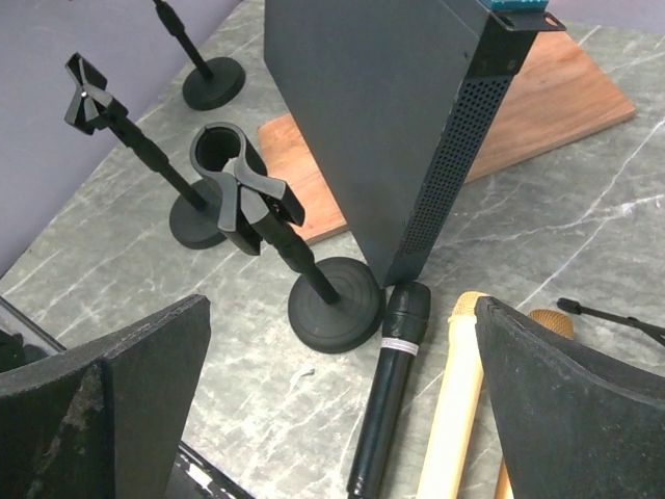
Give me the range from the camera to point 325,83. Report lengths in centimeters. ~48.6 cm
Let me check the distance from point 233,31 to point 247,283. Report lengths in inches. ~20.5 in
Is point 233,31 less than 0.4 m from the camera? No
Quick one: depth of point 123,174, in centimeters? ~72.4 cm
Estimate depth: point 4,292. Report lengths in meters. ~0.677 m
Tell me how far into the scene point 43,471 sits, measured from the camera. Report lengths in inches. ~2.9 in
